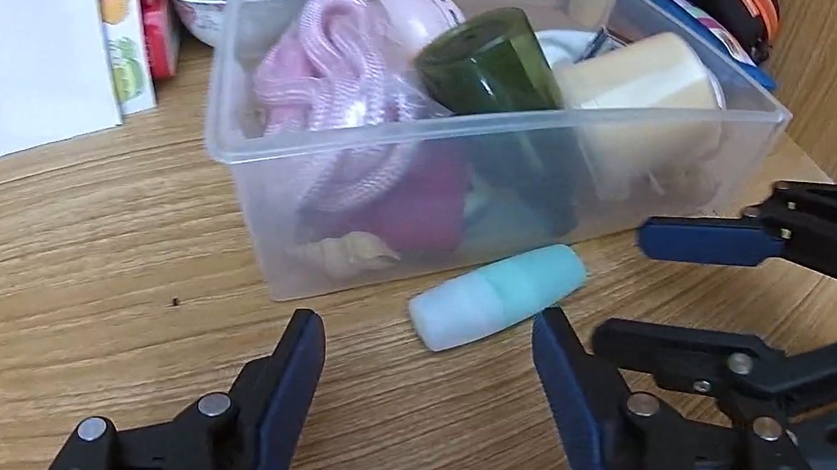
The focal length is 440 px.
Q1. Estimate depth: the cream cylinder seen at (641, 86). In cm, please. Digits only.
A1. 15.8

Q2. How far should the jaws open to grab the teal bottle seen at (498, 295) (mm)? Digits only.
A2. 24

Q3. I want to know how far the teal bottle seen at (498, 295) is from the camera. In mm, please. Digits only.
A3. 150

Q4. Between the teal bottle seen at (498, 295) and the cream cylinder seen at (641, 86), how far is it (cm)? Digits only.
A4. 10.0

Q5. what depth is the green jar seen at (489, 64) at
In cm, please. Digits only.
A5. 13.1

